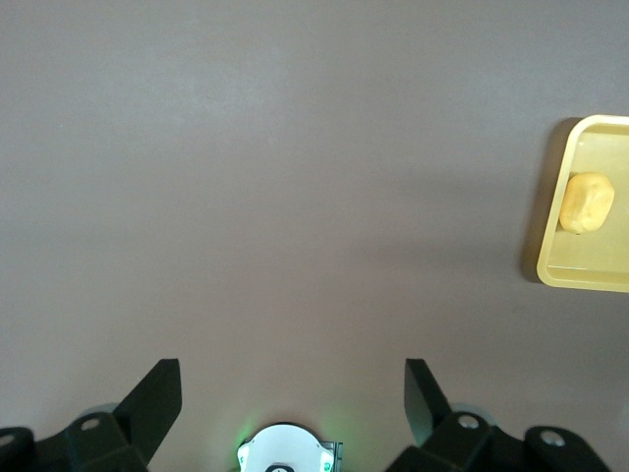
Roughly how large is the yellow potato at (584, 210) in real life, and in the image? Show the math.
Real size ≈ 9.2 cm
Endpoints: (578, 233), (595, 172)
Size in pixels = √((595 - 578)² + (233 - 172)²) = 63 px
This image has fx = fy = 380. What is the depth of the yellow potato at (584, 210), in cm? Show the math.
Depth = focal length × real size / size in pixels = 380 × 9.2 / 63 = 55.5 cm
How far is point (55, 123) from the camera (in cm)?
59.5
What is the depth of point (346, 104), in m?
0.568
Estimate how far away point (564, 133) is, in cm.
56.1
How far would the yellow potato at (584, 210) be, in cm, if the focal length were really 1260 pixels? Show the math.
Depth = focal length × real size / size in pixels = 1260 × 9.2 / 63 = 184.0 cm
